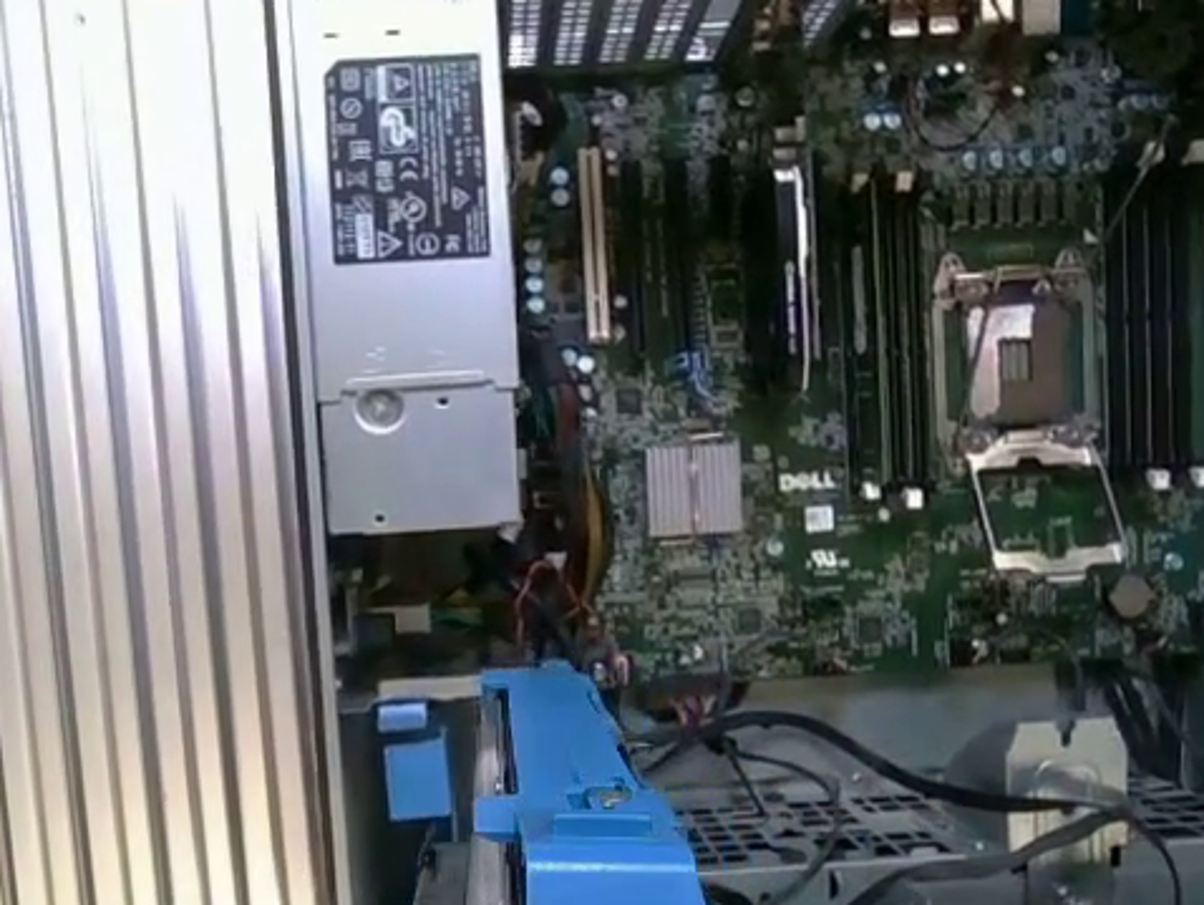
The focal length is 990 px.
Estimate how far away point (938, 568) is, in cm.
47.0
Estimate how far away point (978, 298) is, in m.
0.46
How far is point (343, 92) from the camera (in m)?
0.31
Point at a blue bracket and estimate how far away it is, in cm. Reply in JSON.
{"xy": [411, 732], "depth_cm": 33.7}
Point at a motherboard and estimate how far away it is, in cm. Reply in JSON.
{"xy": [865, 323], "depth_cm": 45.8}
